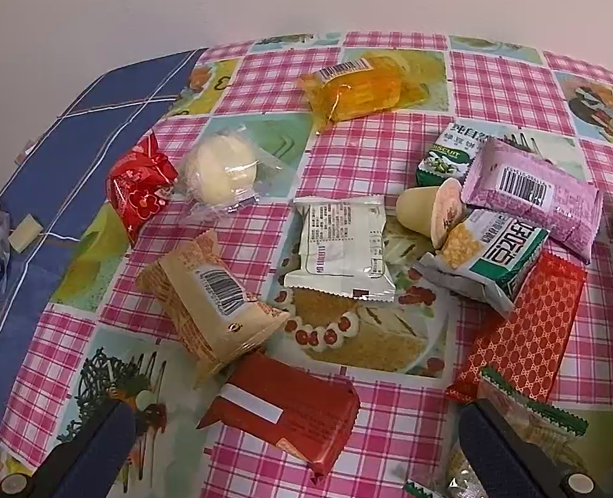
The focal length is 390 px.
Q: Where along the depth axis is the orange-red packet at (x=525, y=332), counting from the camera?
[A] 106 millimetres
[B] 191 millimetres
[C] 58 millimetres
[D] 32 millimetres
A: B
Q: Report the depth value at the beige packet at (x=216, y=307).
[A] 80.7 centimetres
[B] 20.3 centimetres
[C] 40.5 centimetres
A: B
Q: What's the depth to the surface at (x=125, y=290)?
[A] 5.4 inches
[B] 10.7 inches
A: B
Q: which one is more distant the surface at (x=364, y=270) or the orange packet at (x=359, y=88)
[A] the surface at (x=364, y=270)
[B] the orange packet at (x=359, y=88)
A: B
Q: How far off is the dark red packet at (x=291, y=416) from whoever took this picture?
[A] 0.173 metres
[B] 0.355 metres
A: A
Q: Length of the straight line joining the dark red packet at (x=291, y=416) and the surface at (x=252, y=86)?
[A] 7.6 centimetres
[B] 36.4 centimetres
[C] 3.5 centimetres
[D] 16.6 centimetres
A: B
